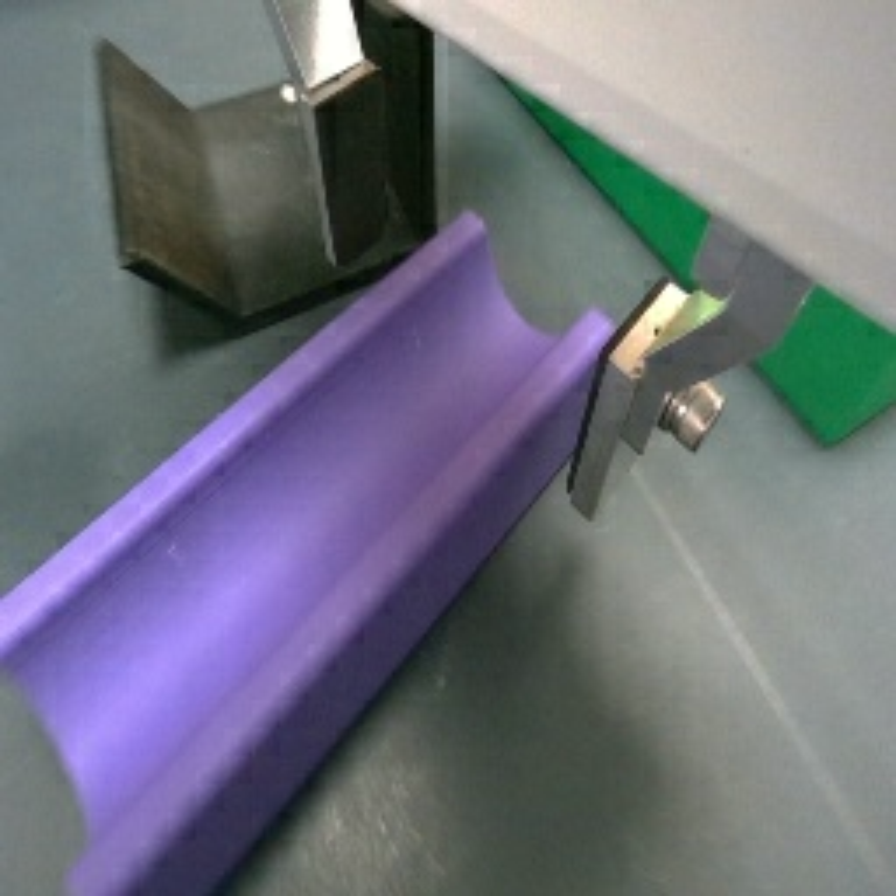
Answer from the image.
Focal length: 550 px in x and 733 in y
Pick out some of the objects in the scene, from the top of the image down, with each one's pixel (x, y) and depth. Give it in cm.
1. black metal bracket: [215, 204], 22.3 cm
2. green board: [834, 369], 16.2 cm
3. purple plastic channel: [190, 656], 12.6 cm

